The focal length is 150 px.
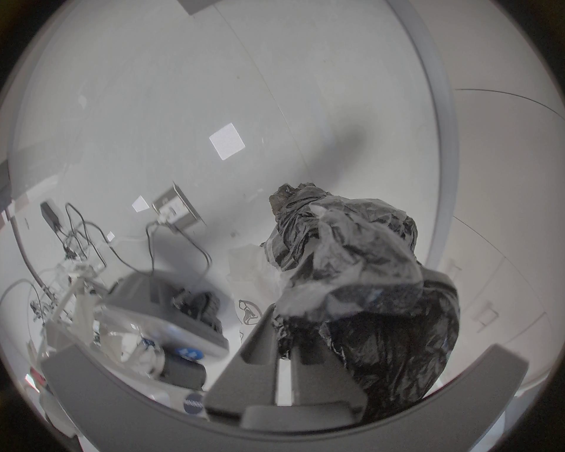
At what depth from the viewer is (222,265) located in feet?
1.628

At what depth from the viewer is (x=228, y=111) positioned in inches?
10.75

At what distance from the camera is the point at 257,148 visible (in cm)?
32.2

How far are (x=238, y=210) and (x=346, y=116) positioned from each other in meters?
0.358

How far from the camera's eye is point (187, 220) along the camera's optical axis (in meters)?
0.396

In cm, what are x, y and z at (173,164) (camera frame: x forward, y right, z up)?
(31.5, -27.2, 15.4)

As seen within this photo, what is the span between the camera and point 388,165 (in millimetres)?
356

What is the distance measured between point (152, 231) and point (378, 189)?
2.339 feet

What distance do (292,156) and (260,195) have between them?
122mm

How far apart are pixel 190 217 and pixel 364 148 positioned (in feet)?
1.641

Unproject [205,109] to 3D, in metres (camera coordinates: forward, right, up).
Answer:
(0.263, -0.171, 0.256)

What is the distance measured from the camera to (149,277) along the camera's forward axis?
1.443ft

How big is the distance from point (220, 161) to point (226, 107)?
0.126 meters

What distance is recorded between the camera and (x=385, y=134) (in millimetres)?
312

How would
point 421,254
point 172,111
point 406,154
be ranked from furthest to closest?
point 421,254, point 406,154, point 172,111

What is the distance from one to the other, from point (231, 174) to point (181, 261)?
36.7 cm

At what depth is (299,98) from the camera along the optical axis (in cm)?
27.0

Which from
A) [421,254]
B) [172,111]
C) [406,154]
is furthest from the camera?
[421,254]

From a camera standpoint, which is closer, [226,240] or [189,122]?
[189,122]

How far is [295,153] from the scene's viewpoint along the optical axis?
334 millimetres

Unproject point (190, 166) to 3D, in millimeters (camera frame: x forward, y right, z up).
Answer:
(325, -225, 145)

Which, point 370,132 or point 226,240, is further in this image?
point 226,240

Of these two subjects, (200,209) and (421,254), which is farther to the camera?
(421,254)
